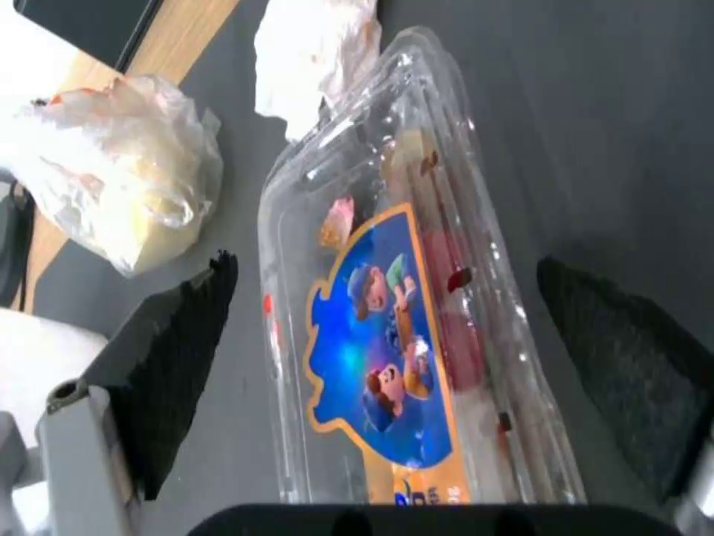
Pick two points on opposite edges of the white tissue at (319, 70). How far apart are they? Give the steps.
Actual size ≈ 5.6 cm
Edge pixels: (256, 70), (367, 70)
Apparent size = 367 - 256 = 111 px
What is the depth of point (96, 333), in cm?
33.3
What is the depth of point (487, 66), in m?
0.152
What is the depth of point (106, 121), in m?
0.193
